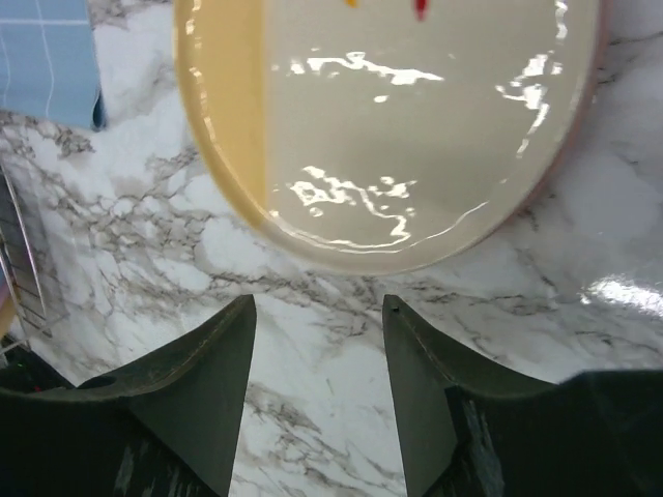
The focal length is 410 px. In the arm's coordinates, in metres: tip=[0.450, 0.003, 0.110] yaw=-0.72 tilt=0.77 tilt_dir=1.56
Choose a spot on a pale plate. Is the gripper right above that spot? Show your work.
Pale plate: pixel (374, 137)
Going straight down, the gripper lands at: (400, 249)
Offset right in the image ≈ -0.015 m
Offset up in the image ≈ 0.056 m
Image right, in the arm's axes = (cos(yaw), sin(yaw)) = (cos(-0.72), sin(-0.72)) = (0.752, -0.659)
Image up, in the arm's axes = (-sin(yaw), cos(yaw)) = (0.659, 0.752)
Move = offset right * image right + offset up * image up = -0.015 * (0.752, -0.659) + 0.056 * (0.659, 0.752) = (0.026, 0.052) m
Goal = tip + move = (0.450, 0.003) + (0.026, 0.052) = (0.476, 0.055) m
Distance to move = sqrt(0.026^2 + 0.052^2) = 0.058 m
Lined up (within 0.02 m)? 0.058 >= 0.02, so no
